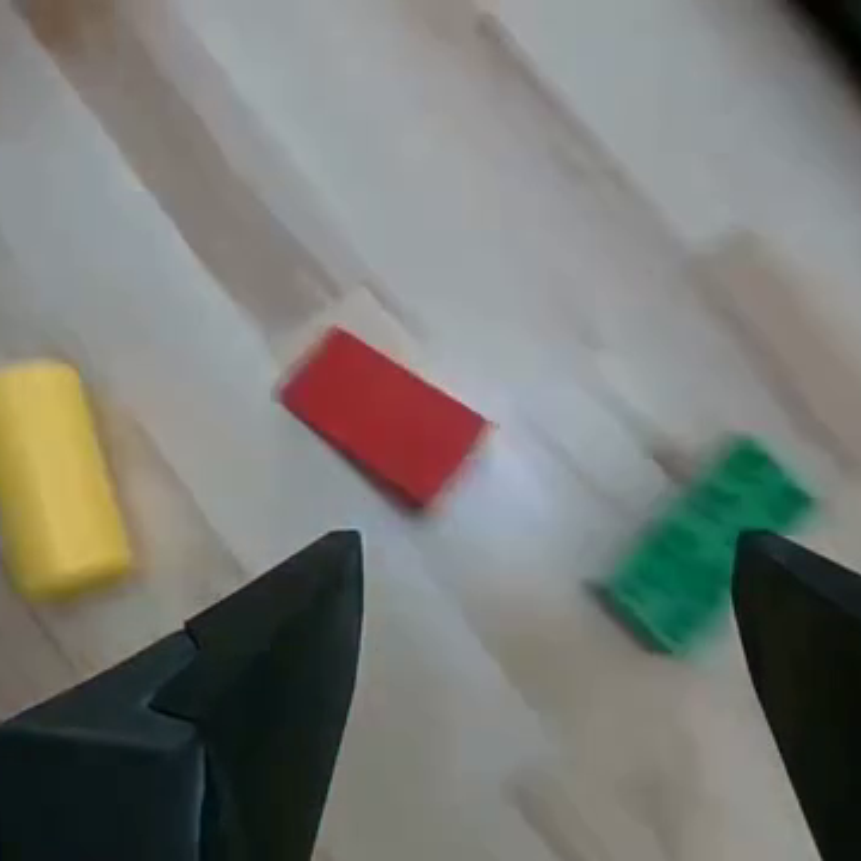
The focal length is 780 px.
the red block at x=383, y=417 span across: 30 mm
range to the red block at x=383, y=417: 226 mm
